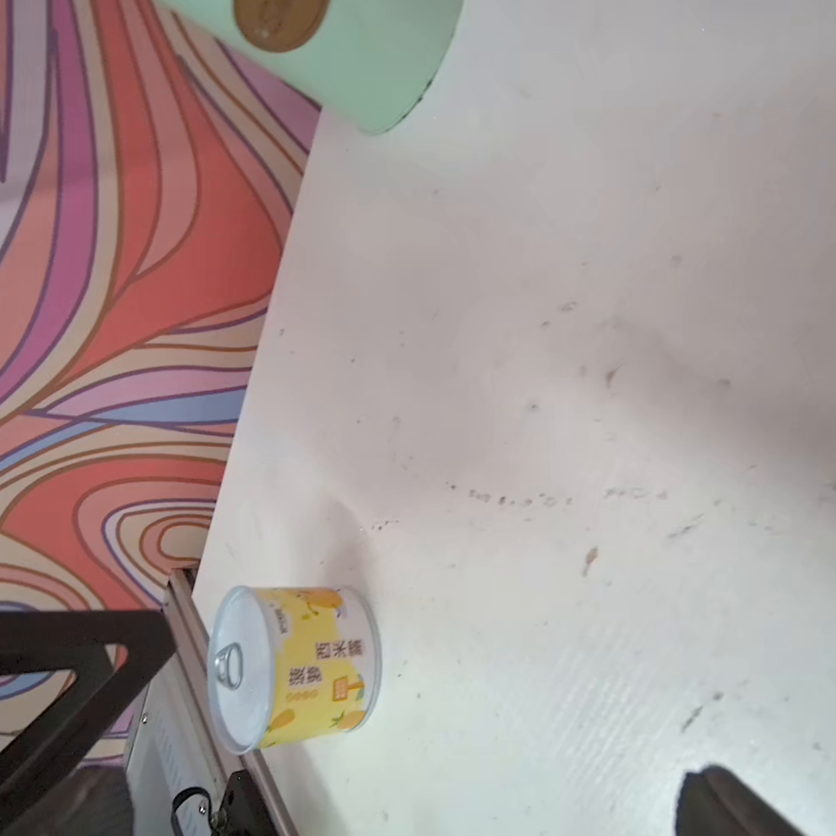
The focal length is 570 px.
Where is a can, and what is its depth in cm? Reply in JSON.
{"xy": [296, 659], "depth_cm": 27.0}
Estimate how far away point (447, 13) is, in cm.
29.9
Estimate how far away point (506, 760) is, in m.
0.231
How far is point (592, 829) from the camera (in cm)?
19.9
